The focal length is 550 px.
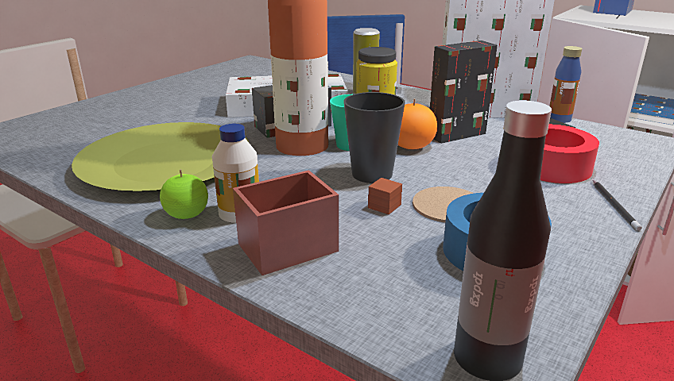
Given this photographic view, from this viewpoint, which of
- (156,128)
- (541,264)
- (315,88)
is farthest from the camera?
(156,128)

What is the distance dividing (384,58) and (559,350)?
1.940 feet

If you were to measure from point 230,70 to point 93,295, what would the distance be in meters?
1.062

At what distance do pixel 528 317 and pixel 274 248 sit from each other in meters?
0.270

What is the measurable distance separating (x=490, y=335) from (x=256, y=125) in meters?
0.654

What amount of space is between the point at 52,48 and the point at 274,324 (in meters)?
1.495

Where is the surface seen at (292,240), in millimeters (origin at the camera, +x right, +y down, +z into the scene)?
(-49, 55, 596)

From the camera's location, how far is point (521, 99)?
102.0 cm

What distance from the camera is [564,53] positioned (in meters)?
0.973

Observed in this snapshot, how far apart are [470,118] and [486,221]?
557 millimetres

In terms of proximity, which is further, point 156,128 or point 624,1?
point 624,1

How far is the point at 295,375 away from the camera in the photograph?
159.3cm

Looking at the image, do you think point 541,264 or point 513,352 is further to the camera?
point 513,352

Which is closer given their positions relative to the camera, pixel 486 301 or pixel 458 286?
pixel 486 301

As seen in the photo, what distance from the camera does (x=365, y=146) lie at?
76.3 centimetres

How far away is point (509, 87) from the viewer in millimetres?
1011

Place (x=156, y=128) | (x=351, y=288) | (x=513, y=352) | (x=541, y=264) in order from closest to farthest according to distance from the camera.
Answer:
1. (x=541, y=264)
2. (x=513, y=352)
3. (x=351, y=288)
4. (x=156, y=128)

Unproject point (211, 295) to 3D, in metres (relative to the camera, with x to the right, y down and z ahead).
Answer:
(-0.136, 0.115, 0.597)

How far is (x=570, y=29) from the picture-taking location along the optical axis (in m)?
1.722

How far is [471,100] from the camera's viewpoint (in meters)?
0.917

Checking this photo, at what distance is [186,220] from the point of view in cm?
70.1

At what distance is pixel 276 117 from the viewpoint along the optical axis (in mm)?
878

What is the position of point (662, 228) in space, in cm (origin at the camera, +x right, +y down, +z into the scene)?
(94.5, 11.2, 159.1)
